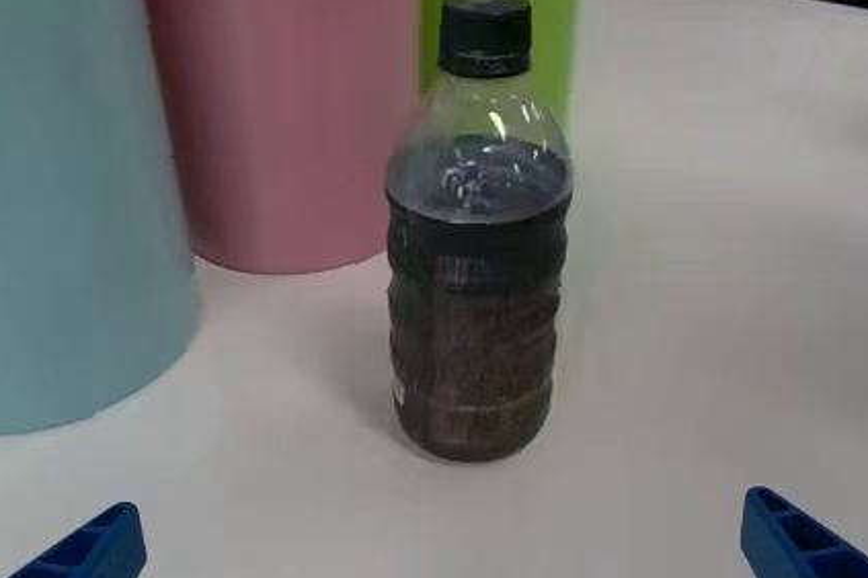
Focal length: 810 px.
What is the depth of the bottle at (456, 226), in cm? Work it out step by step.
True span ≈ 6.2 cm
Opposite edges: (390, 226), (563, 226)
Apparent span = 563 - 390 = 173 px
Distance = focal length * true span / apparent span = 810 * 6.2 / 173 = 29.0 cm
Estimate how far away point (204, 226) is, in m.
0.450
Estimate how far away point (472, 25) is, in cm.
25.3
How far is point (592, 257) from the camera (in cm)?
46.4
